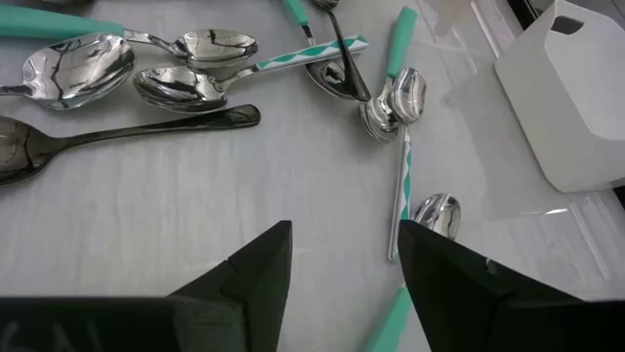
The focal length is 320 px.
**Question:** Say whether I should move up or down, in my camera's view, to point at the dark-bowled spoon at <29, 148>. Reply in plain English.
**Answer:** In the picture, up.

**Question:** Tell me whether the jaws would still fall short of the green-and-silver diamond-patterned handle at <324, 52> once pushed 0.3 metres along their axis.
**Answer:** Nope

**Question:** how do i move the hand so it points straight at the green-and-silver diamond-patterned handle at <324, 52>, left/right and up/down
Reply in plain English.
**Answer:** I'd say 0.003 metres left and 0.060 metres up.

**Question:** Could you work out how far sideways the hand has to go to line up with the dark-bowled spoon at <29, 148>? Reply in plain English.
**Answer:** 0.146 metres left, roughly.

**Question:** Along the tool's pointing axis, how far past the tip is the dark-bowled spoon at <29, 148>? Reply in plain English.
**Answer:** Looks like 0.048 metres.

